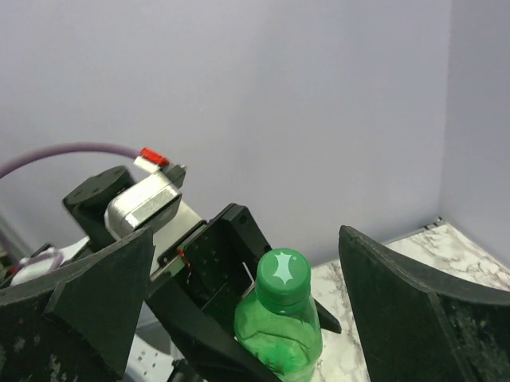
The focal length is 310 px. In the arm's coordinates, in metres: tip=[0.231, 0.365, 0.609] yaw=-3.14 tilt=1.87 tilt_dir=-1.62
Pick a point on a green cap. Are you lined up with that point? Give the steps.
Green cap: at (284, 270)
Where the gripper would land if lowered vertically: (263, 294)
Error right in the picture ≈ 0.013 m
Error up in the picture ≈ 0.003 m
Picture right, in the arm's axes = (cos(yaw), sin(yaw)) = (cos(-3.14), sin(-3.14)) = (-1.000, -0.002)
Picture up, in the arm's axes = (-sin(yaw), cos(yaw)) = (0.002, -1.000)
Move = error right · picture right + error up · picture up = 0.013 · (-1.000, -0.002) + 0.003 · (0.002, -1.000) = (-0.013, -0.003) m
Target = tip + move = (0.231, 0.365) + (-0.013, -0.003) = (0.218, 0.362) m
Length of the move = √((-0.013)² + (-0.003)²) = 0.013 m
Lined up (within 0.02 m)? 0.013 < 0.02, so yes
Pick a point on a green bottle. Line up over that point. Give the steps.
Green bottle: at (276, 325)
Where the gripper would land if lowered vertically: (263, 294)
Error right in the picture ≈ 0.002 m
Error up in the picture ≈ -0.001 m
Picture right, in the arm's axes = (cos(yaw), sin(yaw)) = (cos(-3.14), sin(-3.14)) = (-1.000, -0.002)
Picture up, in the arm's axes = (-sin(yaw), cos(yaw)) = (0.002, -1.000)
Move = error right · picture right + error up · picture up = 0.002 · (-1.000, -0.002) + (-0.001) · (0.002, -1.000) = (-0.002, 0.001) m
Target = tip + move = (0.231, 0.365) + (-0.002, 0.001) = (0.229, 0.366) m
Length of the move = √((-0.002)² + 0.001²) = 0.002 m
Lined up to begin with (within 0.02 m)? 0.002 < 0.02, so yes
